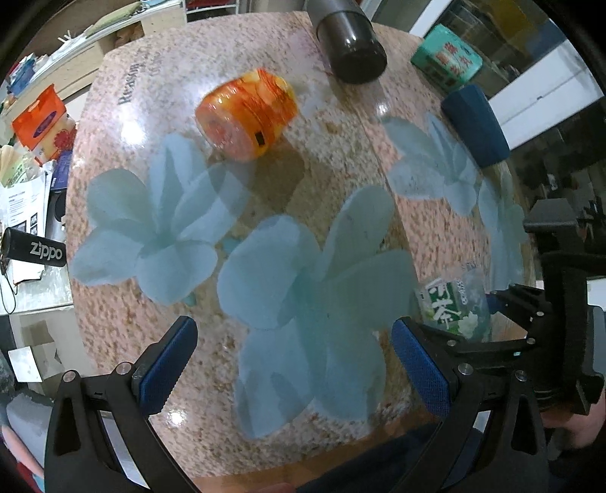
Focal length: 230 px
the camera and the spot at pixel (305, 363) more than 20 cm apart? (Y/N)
N
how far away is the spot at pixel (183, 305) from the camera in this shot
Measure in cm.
16.2
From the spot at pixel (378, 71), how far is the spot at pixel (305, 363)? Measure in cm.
30.3
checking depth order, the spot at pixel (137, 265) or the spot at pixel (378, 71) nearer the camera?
spot at pixel (137, 265)
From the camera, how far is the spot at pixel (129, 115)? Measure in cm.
16.8
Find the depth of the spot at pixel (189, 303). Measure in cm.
16.3
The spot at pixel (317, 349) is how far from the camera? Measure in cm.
17.7
